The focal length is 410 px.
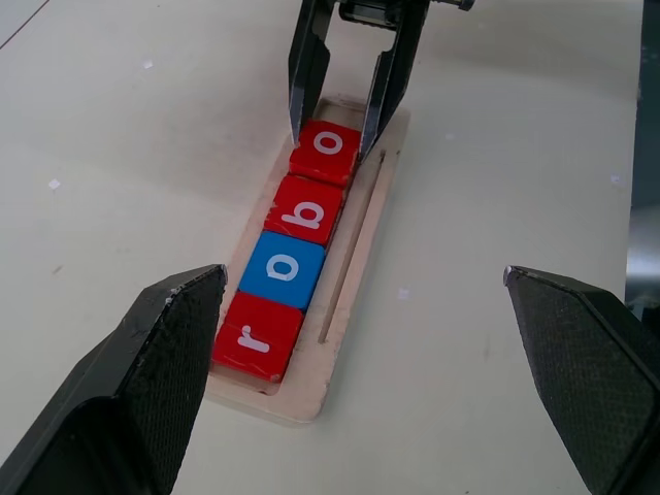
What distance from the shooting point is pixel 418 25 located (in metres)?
0.181

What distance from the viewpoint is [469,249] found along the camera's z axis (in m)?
0.191

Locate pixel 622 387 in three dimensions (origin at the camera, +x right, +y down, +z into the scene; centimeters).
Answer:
(4.6, 2.2, 6.3)

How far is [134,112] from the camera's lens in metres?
0.231

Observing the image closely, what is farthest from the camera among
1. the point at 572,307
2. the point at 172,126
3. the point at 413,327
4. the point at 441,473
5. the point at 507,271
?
the point at 172,126

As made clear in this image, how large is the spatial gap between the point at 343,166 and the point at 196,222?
77mm

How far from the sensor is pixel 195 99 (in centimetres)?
23.5

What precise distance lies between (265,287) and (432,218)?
0.087 meters

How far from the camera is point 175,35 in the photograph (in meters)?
0.258

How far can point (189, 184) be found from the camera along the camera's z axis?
0.690ft

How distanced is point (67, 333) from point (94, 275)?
28 mm

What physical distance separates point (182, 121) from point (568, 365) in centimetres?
22.0

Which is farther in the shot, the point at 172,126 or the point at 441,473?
the point at 172,126

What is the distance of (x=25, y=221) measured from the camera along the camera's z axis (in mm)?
202

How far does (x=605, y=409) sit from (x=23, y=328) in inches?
8.47

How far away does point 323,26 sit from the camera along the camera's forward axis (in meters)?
0.203

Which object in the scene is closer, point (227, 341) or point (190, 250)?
point (227, 341)

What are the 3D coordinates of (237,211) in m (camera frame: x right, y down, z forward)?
(-0.045, -0.018, 0.203)

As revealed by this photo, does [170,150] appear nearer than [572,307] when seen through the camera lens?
No

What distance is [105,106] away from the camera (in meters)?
0.234

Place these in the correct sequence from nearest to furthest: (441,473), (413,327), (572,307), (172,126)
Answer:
(572,307)
(441,473)
(413,327)
(172,126)

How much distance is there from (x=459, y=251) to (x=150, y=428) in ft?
0.519

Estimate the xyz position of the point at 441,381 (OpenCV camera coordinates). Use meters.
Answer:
(0.046, 0.054, 0.166)
